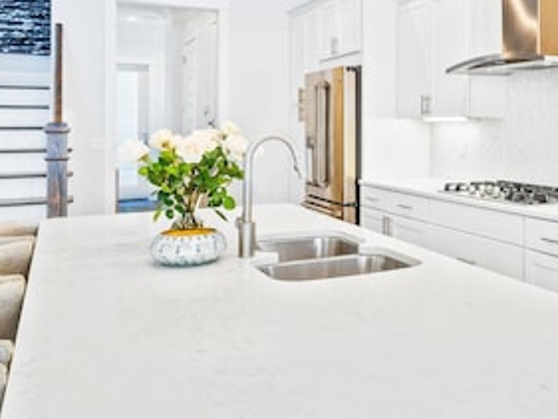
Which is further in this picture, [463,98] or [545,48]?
[463,98]

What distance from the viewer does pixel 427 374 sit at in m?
1.07

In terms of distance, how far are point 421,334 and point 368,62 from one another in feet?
11.7

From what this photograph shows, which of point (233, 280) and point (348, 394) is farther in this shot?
point (233, 280)

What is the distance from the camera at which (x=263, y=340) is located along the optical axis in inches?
51.2

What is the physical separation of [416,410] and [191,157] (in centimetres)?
126

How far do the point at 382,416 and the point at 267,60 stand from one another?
17.3 ft

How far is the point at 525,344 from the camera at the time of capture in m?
1.18

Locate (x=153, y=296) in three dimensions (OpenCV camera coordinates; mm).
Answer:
(-297, 209, 1691)

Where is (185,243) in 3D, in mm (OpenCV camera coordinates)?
(-265, 93, 2002)

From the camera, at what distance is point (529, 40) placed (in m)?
3.11

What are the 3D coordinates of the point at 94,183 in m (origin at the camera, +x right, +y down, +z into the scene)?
(-1.48, -0.24, 5.59)

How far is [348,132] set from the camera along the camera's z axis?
4699mm

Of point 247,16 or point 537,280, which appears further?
point 247,16

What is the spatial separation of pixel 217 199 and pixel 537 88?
2.42 metres

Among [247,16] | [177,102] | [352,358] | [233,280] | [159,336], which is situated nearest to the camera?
[352,358]

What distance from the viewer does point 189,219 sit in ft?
6.87

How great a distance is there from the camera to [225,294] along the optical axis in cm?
167

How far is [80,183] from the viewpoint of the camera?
5.59 m

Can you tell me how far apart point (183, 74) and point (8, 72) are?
1943 mm

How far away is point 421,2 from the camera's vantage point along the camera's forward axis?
167 inches

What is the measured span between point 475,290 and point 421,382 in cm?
59

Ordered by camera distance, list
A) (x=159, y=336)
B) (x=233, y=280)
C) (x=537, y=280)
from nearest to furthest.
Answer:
(x=159, y=336) → (x=233, y=280) → (x=537, y=280)
